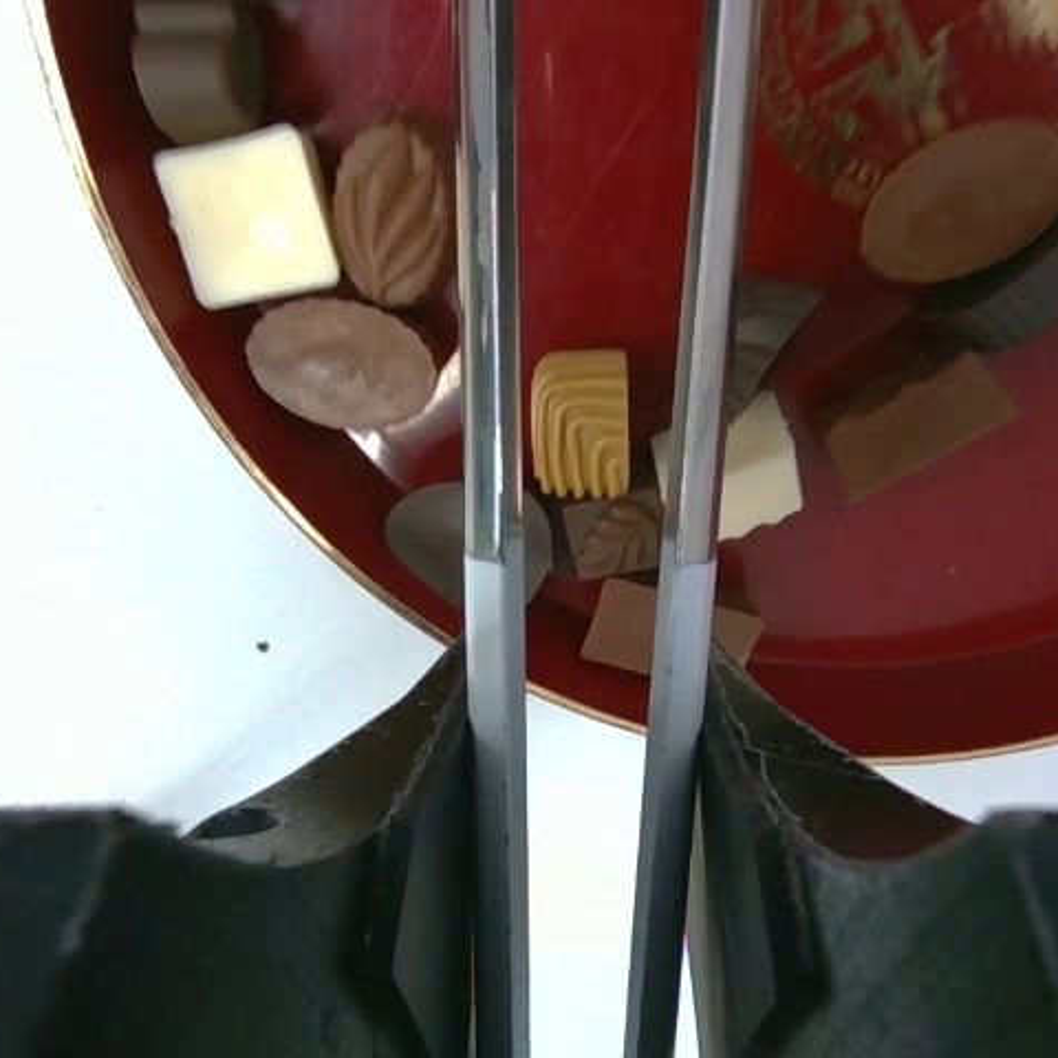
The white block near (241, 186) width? roughly 2.8 cm
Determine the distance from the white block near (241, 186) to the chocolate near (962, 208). Roughly 12.7 cm.
